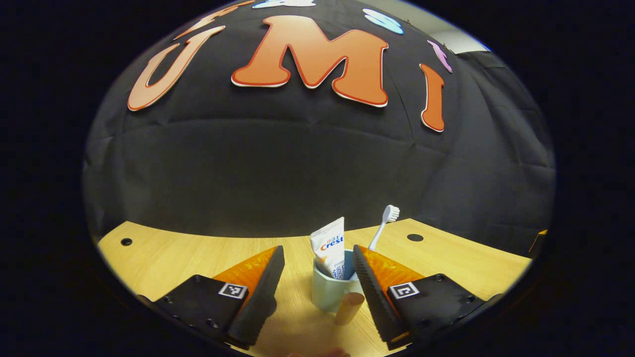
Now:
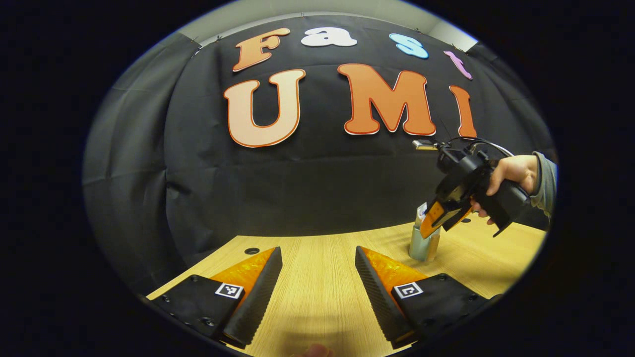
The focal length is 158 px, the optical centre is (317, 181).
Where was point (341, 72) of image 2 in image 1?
[265, 22]
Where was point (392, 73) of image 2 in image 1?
[340, 29]
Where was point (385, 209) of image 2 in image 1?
[286, 214]
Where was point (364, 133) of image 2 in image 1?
[260, 84]
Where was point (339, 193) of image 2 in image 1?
[208, 178]
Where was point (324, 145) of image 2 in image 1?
[197, 101]
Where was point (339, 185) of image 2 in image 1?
[207, 165]
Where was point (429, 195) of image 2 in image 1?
[364, 198]
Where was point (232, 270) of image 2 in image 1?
on the gripper
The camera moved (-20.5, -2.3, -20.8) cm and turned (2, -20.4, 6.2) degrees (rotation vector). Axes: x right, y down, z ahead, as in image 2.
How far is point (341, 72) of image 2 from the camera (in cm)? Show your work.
In image 1: (265, 22)
Lens distortion: too large to triangulate
Depth by eye ≈ 44.2 cm
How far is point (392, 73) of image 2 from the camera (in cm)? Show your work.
In image 1: (340, 29)
Lens distortion: too large to triangulate
Depth by eye ≈ 42.8 cm
